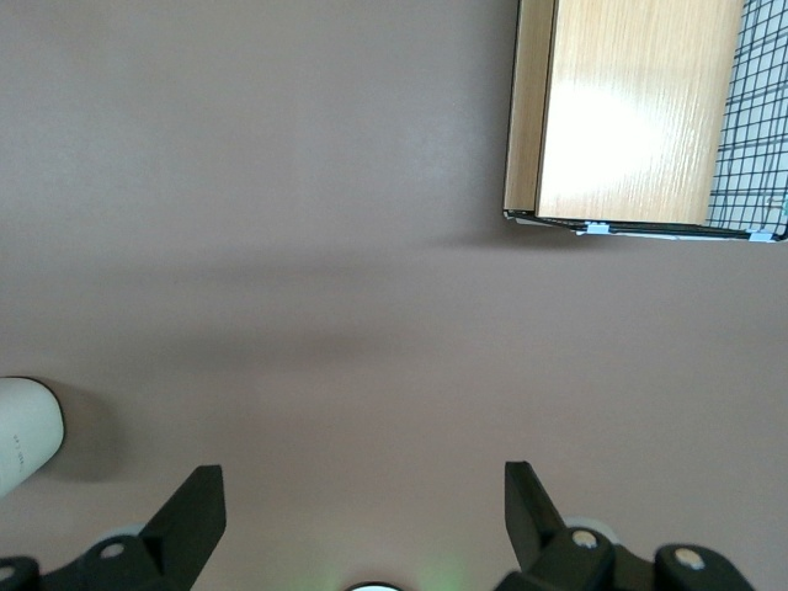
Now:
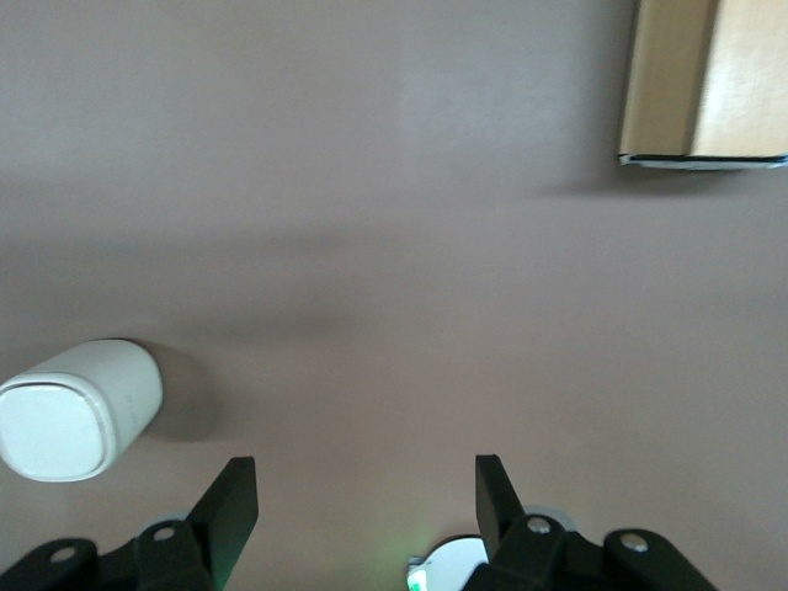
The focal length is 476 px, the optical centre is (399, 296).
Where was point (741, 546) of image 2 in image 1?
out of view
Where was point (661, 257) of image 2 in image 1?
[551, 307]
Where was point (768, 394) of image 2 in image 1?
[662, 441]
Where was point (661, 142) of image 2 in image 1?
[526, 201]
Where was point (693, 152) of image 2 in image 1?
[540, 213]
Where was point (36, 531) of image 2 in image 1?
out of view
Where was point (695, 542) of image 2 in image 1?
out of view
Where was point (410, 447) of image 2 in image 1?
[313, 490]
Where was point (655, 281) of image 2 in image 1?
[546, 330]
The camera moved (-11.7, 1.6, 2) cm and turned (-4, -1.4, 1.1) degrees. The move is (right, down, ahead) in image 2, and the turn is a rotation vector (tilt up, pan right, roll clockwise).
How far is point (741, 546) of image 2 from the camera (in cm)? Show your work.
In image 1: out of view, so can't triangulate
Depth ≈ 70.6 cm
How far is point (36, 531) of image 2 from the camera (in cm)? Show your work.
In image 1: out of view, so can't triangulate
Depth ≈ 71.8 cm
